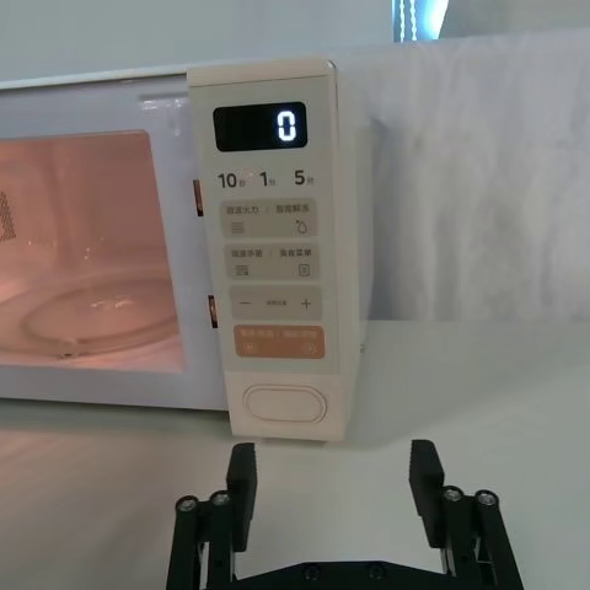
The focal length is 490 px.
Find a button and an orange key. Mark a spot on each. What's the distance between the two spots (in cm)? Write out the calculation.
Button: pixel (284, 403), depth: about 32.4 cm
Orange key: pixel (280, 343), depth: about 30.8 cm
Offset in the image plane: about 4.2 cm
Depth offset = 32.4 - 30.8 = 1.6 cm
Straight-line distance = sqrt(offset in the image plane^2 + depth offset^2) = sqrt(4.2^2 + 1.6^2) = 4.5 cm
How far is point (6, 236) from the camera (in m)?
0.461
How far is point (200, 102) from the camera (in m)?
0.266
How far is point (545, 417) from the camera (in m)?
0.367
